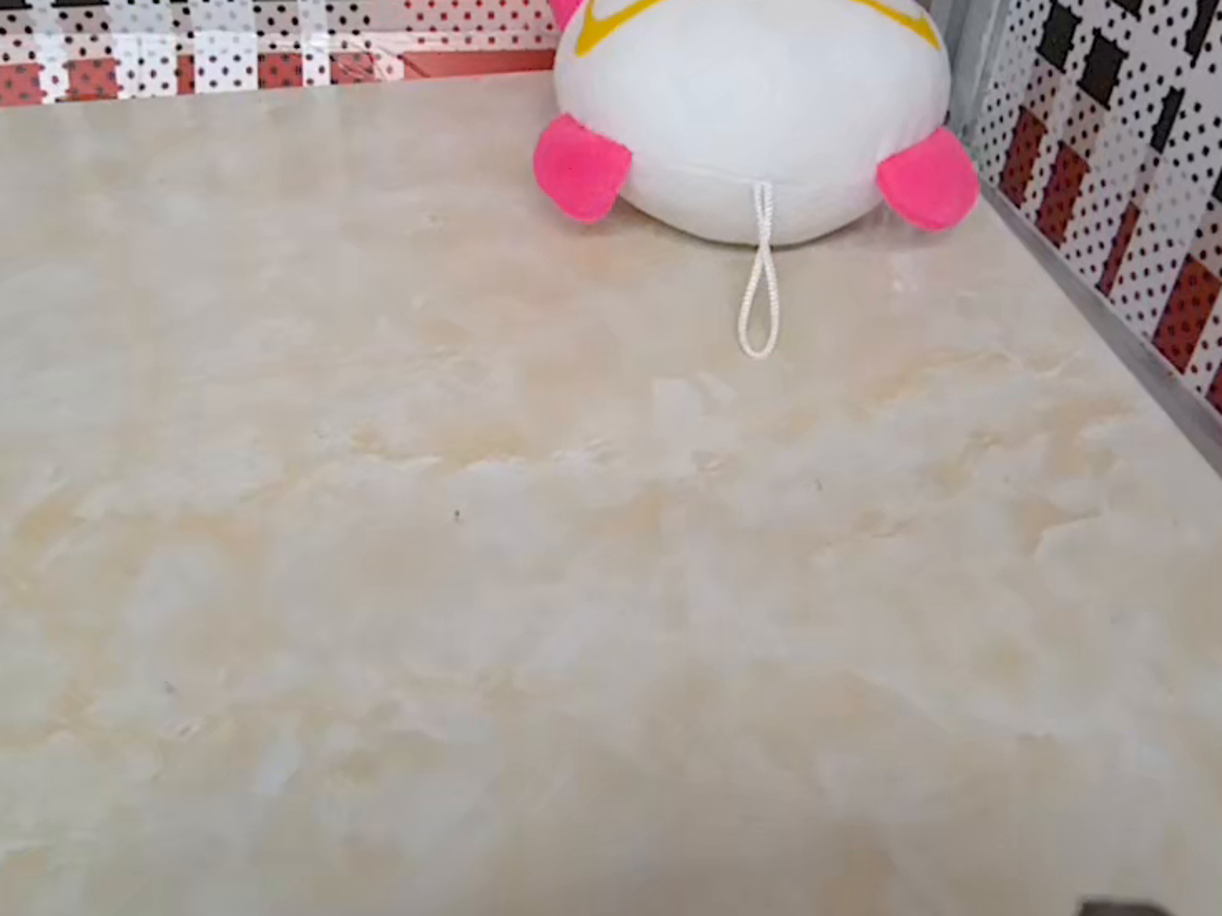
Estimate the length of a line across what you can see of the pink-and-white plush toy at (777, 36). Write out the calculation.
Actual span ≈ 12.4 cm
Edge pixels: (556, 58), (932, 22)
Span in pixels = √((932 − 556)² + (58 − 22)²) = 378 px
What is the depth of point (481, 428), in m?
0.315
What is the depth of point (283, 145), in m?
0.450
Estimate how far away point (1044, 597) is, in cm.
27.6
